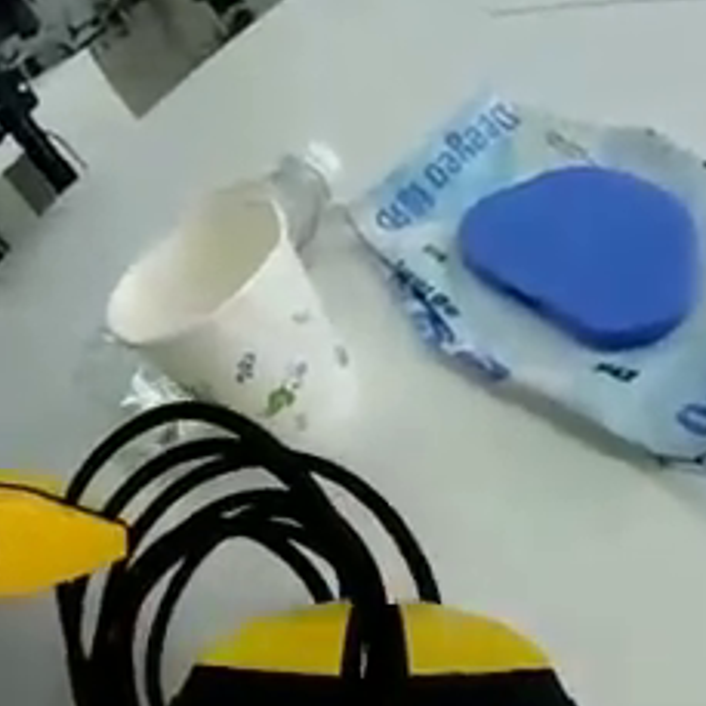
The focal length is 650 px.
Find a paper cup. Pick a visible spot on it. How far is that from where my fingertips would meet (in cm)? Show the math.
Where the fingertips would meet: pixel (423, 583), depth ≈ 12.8 cm
Paper cup: pixel (266, 368), depth ≈ 20.6 cm
Ahead = object depth − fingertip depth = 20.6 − 12.8 = 7.8 cm
Right of the fingertips ≈ -4.4 cm
Down from the fingertips ≈ -4.0 cm
Distance = √(ahead² + right² + down²) = √(7.8² + (-4.4)² + (-4.0)²) = 9.8 cm
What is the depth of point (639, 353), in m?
0.199
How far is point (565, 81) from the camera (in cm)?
35.2
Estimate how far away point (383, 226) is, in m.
0.302
